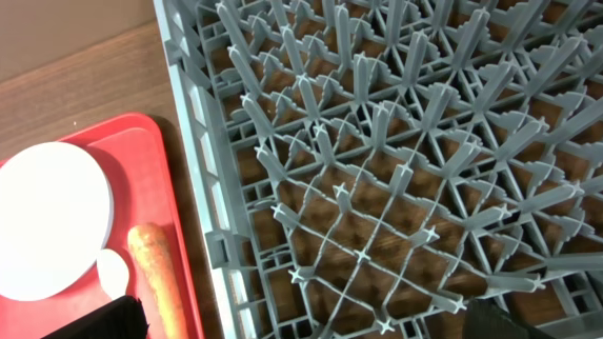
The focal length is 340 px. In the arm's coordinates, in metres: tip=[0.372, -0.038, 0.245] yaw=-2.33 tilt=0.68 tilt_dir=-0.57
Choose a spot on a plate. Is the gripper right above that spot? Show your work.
Plate: pixel (44, 210)
Going straight down, the gripper lands at: (340, 285)
Offset right in the picture ≈ -0.357 m
Offset up in the picture ≈ 0.083 m
Picture right, in the arm's axes = (cos(yaw), sin(yaw)) = (cos(-2.33), sin(-2.33)) = (-0.688, -0.725)
Picture up, in the arm's axes = (-sin(yaw), cos(yaw)) = (0.725, -0.688)
Move = offset right × picture right + offset up × picture up = -0.357 × (-0.688, -0.725) + 0.083 × (0.725, -0.688) = (0.306, 0.202) m
New position = tip + move = (0.372, -0.038) + (0.306, 0.202) = (0.678, 0.164) m
Distance to move = √(0.306² + 0.202²) = 0.367 m
Lined up (within 0.02 m)? 0.367 ≥ 0.02, so no
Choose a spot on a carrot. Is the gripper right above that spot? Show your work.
Carrot: pixel (147, 238)
Going straight down, the gripper lands at: (340, 285)
Offset right in the picture ≈ -0.193 m
Offset up in the picture ≈ 0.044 m
Picture right, in the arm's axes = (cos(yaw), sin(yaw)) = (cos(-2.33), sin(-2.33)) = (-0.688, -0.725)
Picture up, in the arm's axes = (-sin(yaw), cos(yaw)) = (0.725, -0.688)
Move = offset right × picture right + offset up × picture up = -0.193 × (-0.688, -0.725) + 0.044 × (0.725, -0.688) = (0.165, 0.110) m
New position = tip + move = (0.372, -0.038) + (0.165, 0.110) = (0.537, 0.072) m
Distance to move = √(0.165² + 0.110²) = 0.198 m
Lined up (within 0.02 m)? 0.198 ≥ 0.02, so no
